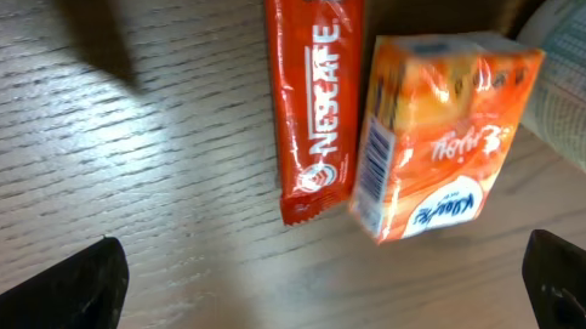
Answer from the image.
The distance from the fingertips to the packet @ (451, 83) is 6.5 cm.
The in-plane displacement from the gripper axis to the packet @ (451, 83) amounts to 3.9 cm right and 3.5 cm up.
